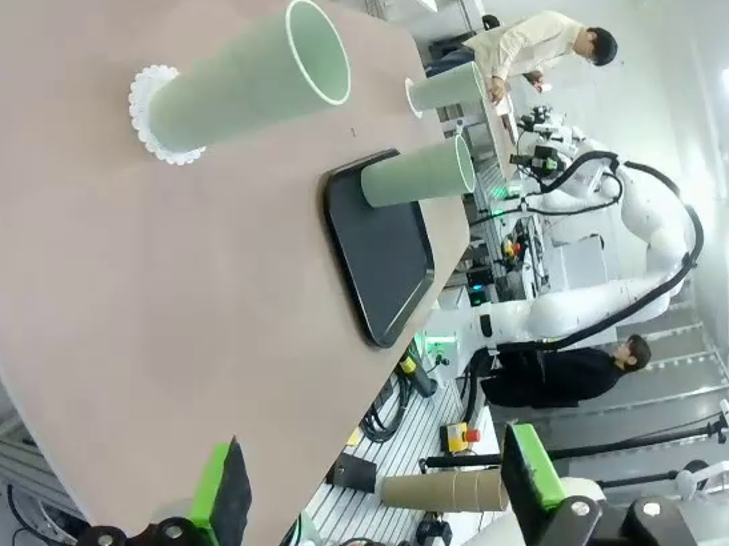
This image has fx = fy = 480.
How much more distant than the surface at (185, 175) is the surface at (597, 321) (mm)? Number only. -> 626
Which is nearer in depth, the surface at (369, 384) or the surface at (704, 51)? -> surface at (369, 384)
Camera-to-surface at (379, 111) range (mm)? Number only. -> 845
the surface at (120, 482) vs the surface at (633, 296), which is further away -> surface at (633, 296)
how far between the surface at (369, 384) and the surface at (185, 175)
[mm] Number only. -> 379
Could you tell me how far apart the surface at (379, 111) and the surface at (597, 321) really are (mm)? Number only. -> 685
